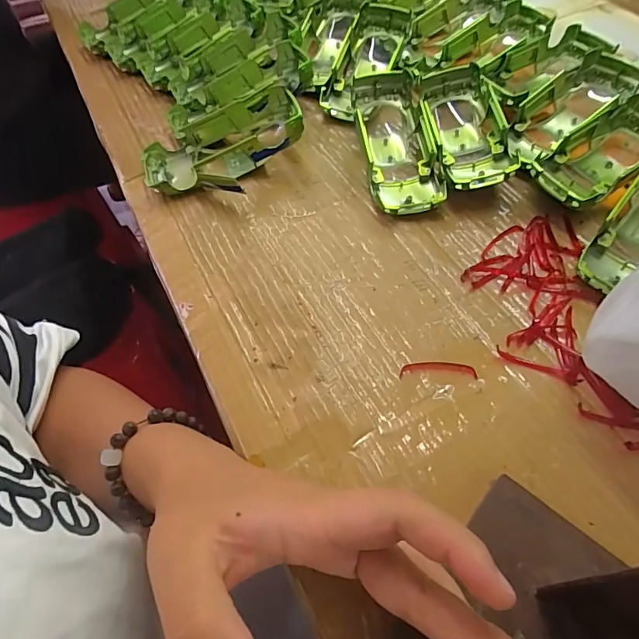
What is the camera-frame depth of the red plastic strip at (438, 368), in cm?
26.8
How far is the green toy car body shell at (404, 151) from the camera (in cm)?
35.8
